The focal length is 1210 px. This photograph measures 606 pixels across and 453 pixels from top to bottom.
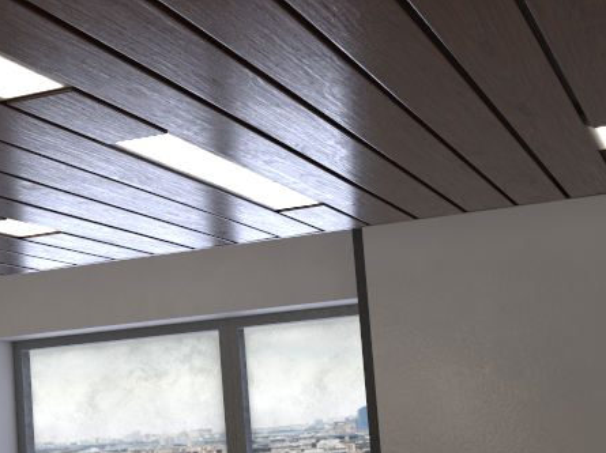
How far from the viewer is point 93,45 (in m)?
2.71

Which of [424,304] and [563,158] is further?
[424,304]

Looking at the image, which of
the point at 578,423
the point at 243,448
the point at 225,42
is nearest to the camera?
the point at 225,42

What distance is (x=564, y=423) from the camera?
651cm

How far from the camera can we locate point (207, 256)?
800 cm

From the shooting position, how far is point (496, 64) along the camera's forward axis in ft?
10.4

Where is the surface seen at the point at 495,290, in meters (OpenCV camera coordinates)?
(1.04, 0.35, 6.73)

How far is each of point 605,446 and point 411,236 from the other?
60.7 inches

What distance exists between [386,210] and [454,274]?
5.58 feet

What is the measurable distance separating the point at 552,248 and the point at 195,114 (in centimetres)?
368

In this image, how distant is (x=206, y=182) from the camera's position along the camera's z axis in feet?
14.4

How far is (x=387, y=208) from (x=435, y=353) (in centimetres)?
182

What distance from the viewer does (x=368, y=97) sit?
338 cm

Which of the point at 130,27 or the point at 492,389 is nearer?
the point at 130,27

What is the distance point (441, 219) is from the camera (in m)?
6.87

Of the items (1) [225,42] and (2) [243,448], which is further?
(2) [243,448]

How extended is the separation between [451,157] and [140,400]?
15.7ft

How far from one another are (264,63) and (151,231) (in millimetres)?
2396

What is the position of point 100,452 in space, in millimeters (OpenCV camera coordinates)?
(-1460, 1629, 8544)

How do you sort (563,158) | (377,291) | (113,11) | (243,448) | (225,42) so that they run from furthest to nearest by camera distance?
(243,448) > (377,291) > (563,158) > (225,42) > (113,11)

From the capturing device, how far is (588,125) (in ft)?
13.2

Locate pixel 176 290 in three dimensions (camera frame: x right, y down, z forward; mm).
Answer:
(-848, 428, 8046)

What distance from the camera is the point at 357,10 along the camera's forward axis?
266cm
